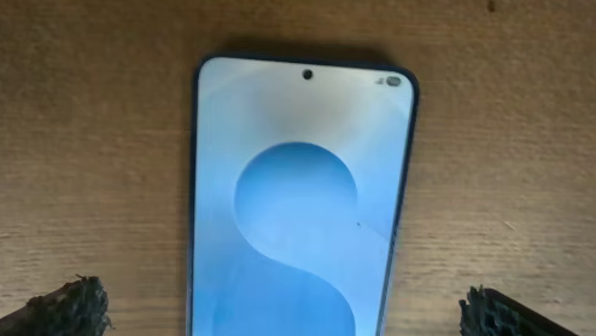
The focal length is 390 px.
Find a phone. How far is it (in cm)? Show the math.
Location: (304, 123)
Endpoints: (192, 218), (396, 227)
Span in pixels = √((396 − 192)² + (227 − 218)²) = 204 px
Physical span ≈ 7.4 cm
Distance = focal length × physical span / span in pixels = 390 × 7.4 / 204 = 14.1 cm
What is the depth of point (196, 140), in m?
0.135
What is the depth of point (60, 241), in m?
0.150
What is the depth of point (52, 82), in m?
0.137
